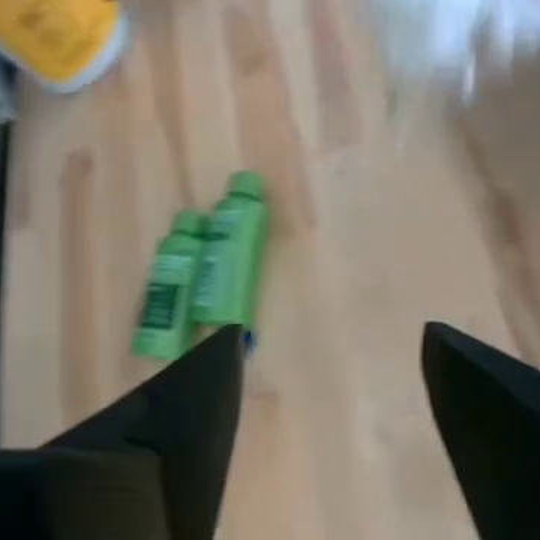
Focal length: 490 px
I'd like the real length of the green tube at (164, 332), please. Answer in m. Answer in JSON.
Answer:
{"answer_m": 0.095}
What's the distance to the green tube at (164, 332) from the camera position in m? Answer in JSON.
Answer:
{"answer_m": 0.295}
